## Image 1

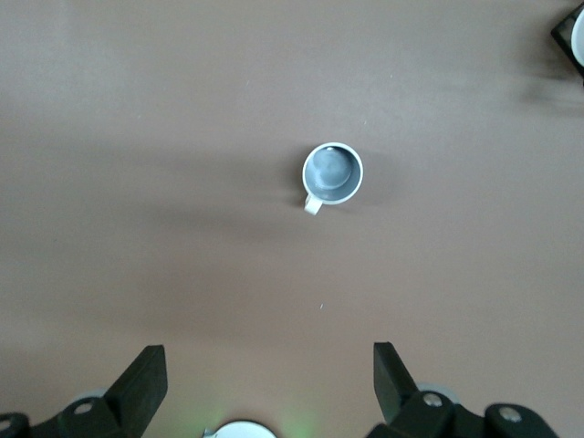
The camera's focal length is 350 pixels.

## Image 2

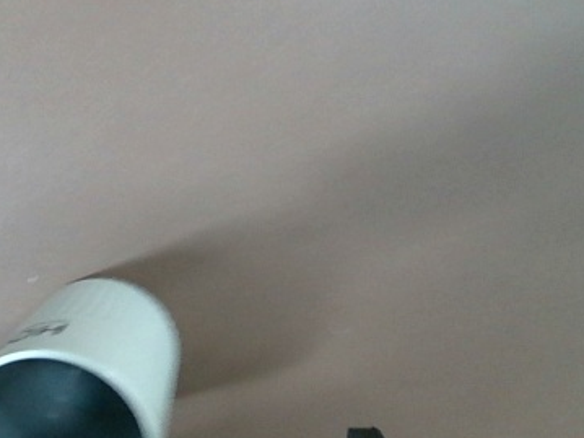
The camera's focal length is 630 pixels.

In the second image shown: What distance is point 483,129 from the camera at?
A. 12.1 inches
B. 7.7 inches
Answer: A.
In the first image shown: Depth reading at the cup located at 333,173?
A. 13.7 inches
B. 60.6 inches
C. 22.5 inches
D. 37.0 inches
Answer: C.
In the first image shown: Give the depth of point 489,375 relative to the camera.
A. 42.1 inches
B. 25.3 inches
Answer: B.
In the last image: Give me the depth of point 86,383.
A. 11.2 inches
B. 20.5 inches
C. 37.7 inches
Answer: A.
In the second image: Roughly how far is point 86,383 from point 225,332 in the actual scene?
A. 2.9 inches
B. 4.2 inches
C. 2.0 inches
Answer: A.
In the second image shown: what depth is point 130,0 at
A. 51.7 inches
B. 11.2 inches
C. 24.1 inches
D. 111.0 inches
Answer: B.
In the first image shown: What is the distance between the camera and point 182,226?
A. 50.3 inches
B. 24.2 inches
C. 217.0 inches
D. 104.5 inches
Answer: B.
